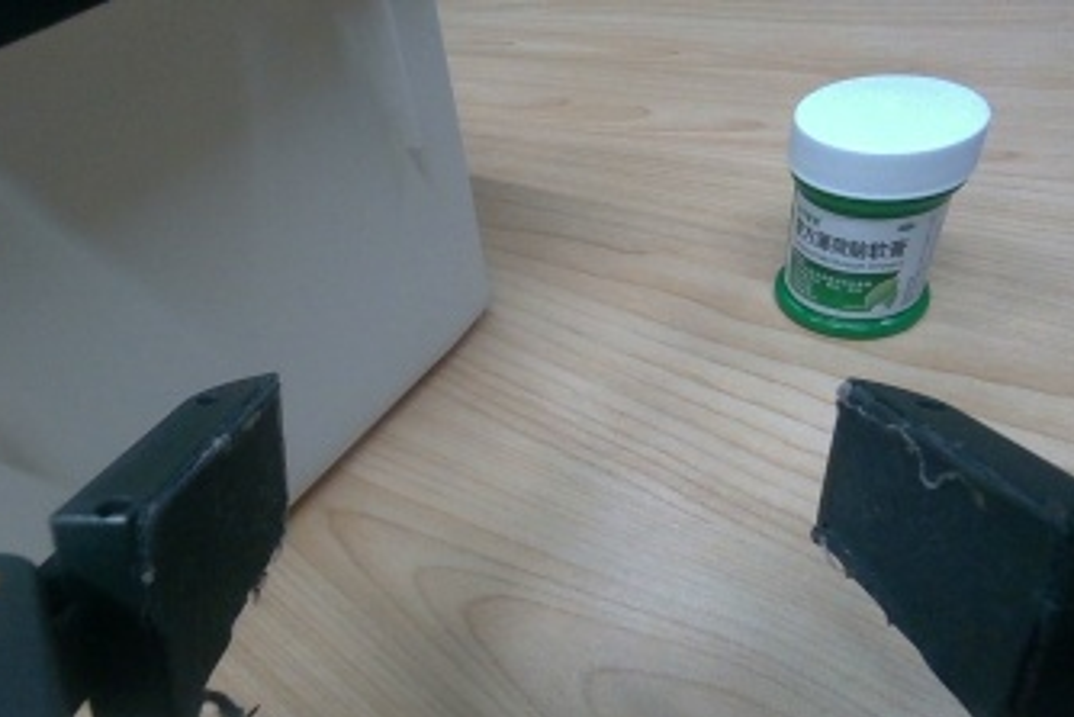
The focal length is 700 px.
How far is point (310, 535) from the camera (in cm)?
17.3
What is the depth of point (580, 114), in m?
0.314
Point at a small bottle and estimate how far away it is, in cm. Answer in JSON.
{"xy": [889, 130], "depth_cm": 15.7}
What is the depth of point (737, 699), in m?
0.128
